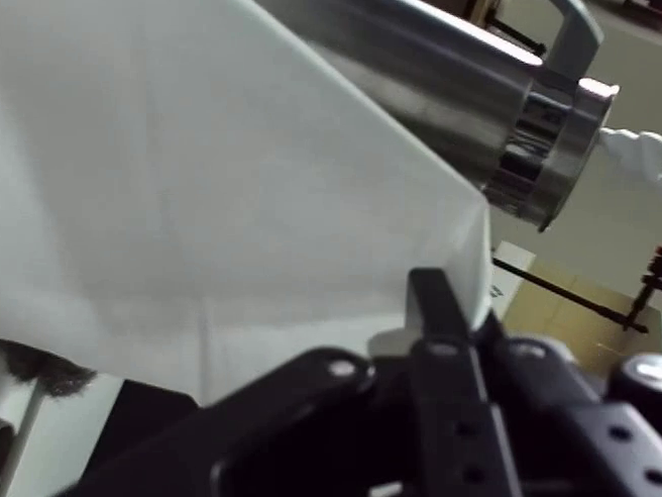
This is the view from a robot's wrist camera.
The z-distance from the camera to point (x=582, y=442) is 9.7 centimetres.
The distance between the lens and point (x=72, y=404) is 51.9 centimetres.
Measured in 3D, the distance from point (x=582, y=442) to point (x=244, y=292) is 11.9 centimetres.
